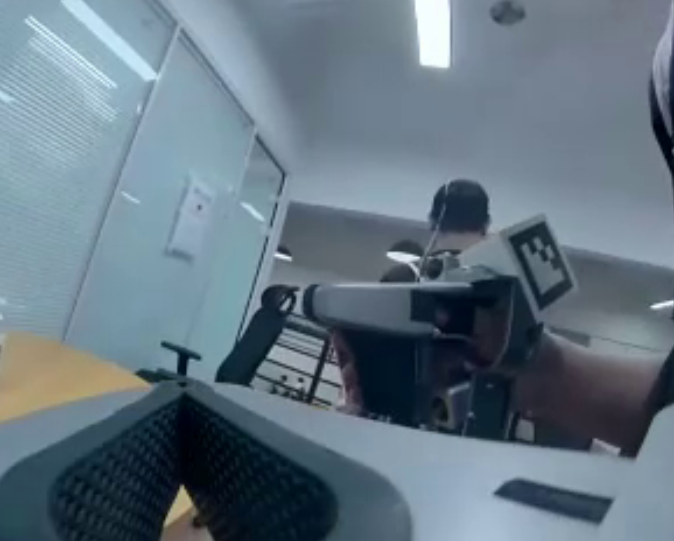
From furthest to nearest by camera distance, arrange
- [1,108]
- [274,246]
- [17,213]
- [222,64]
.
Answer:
1. [274,246]
2. [222,64]
3. [17,213]
4. [1,108]

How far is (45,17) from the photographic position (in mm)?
735

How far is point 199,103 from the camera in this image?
178.2cm

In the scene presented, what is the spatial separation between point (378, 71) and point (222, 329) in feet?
7.987

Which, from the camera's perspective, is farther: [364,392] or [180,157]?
[180,157]

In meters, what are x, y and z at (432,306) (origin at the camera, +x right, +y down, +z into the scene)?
(0.059, 0.022, 0.234)

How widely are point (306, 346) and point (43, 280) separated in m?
3.043

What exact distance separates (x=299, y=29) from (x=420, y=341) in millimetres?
2712

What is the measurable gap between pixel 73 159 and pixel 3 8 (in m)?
0.643

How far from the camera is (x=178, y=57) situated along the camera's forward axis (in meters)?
1.496

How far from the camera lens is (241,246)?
9.049 ft

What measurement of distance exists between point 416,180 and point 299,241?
2.349 m

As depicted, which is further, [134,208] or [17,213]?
[134,208]

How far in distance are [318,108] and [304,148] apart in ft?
1.410

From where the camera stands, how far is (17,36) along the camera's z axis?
660mm

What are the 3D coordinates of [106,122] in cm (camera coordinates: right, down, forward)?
(-92.8, -62.3, 116.2)

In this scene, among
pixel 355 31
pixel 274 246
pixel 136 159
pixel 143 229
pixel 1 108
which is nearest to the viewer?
pixel 1 108

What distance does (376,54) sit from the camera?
2.504 meters

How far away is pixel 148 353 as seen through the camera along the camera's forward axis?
185.5 cm

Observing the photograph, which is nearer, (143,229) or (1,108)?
(1,108)

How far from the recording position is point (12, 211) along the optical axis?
84.6cm

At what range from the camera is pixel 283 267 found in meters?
5.276

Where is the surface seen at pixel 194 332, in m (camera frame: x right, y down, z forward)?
(-0.951, 0.460, 2.342)
